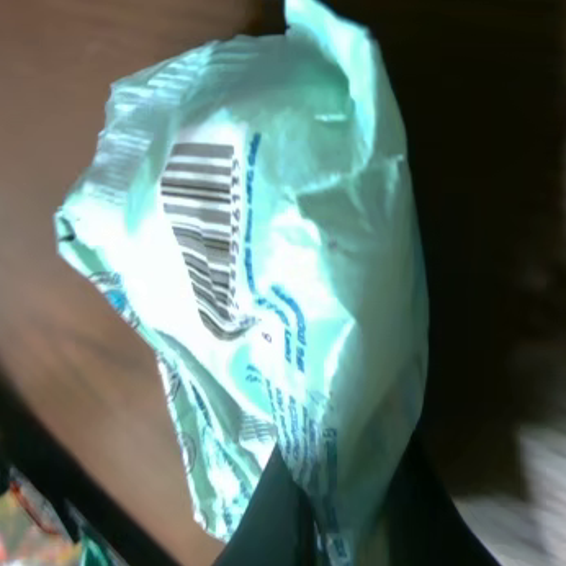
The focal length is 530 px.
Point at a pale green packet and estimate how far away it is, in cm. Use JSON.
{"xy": [236, 218], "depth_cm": 6.7}
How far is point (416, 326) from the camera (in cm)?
7.5
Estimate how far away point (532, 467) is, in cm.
9.2
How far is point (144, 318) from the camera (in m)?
0.10
